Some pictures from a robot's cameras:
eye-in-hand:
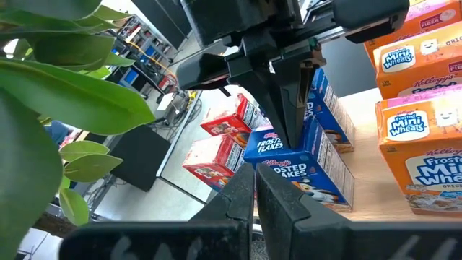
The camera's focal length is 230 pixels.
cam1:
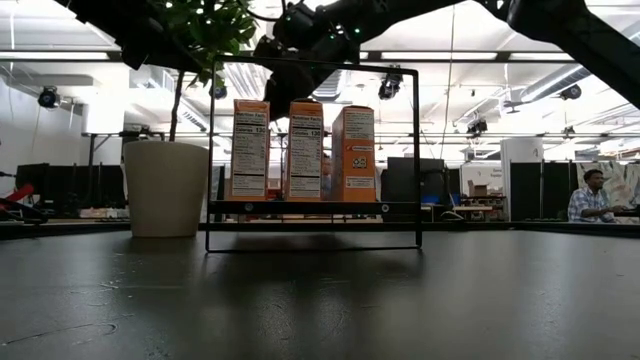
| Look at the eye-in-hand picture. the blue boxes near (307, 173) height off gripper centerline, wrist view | 5.4 centimeters down. |
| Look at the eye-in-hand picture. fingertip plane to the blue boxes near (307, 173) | 9.3 centimeters. |
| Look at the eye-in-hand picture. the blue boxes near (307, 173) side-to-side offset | 5.8 centimeters right. |
